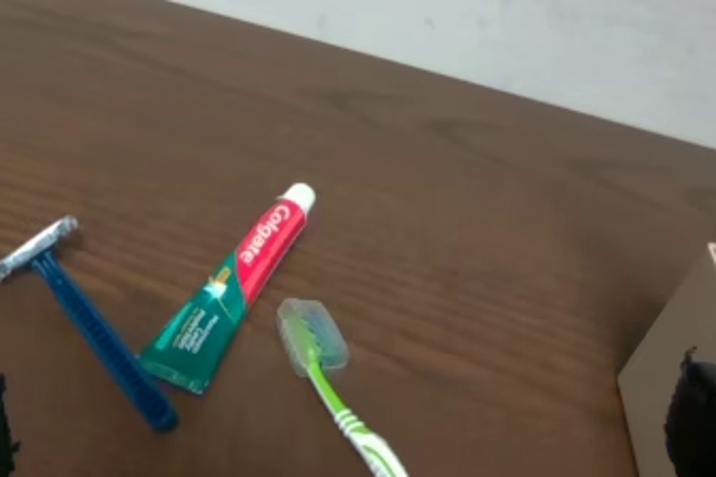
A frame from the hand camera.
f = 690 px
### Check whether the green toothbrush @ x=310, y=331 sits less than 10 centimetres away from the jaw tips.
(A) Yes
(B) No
(B) No

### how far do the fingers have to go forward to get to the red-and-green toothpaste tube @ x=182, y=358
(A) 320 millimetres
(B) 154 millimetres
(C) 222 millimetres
(B) 154 millimetres

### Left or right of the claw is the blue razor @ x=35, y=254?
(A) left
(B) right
(A) left

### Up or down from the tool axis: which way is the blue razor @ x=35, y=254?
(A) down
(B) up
(A) down

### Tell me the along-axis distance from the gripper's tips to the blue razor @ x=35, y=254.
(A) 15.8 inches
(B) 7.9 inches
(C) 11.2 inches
(B) 7.9 inches

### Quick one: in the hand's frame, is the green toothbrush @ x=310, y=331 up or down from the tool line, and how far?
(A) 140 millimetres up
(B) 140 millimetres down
(B) 140 millimetres down

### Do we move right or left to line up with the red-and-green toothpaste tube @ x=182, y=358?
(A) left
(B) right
(A) left

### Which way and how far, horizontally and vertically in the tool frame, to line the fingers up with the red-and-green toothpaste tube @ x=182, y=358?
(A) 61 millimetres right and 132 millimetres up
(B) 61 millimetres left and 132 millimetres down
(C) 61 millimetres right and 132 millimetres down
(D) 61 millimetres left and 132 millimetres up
(B) 61 millimetres left and 132 millimetres down

